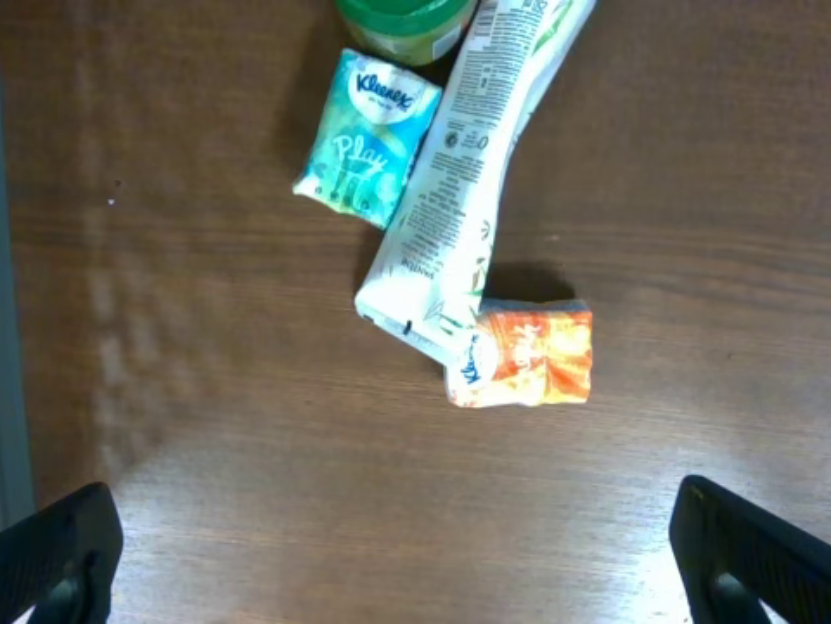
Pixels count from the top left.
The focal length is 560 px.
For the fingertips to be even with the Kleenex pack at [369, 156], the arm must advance 20 cm.
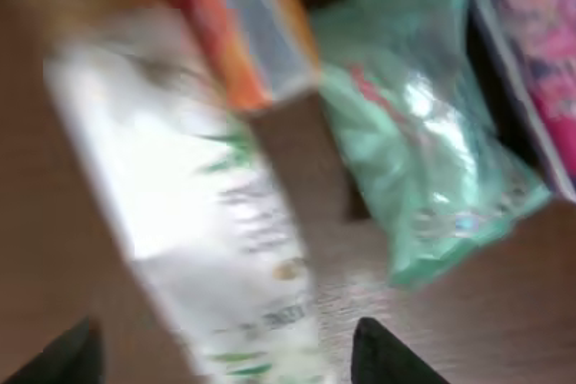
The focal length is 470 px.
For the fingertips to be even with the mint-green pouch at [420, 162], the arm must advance 9 cm.
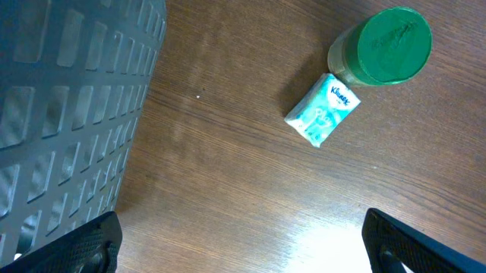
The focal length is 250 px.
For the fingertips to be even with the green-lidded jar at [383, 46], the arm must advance 16 cm.
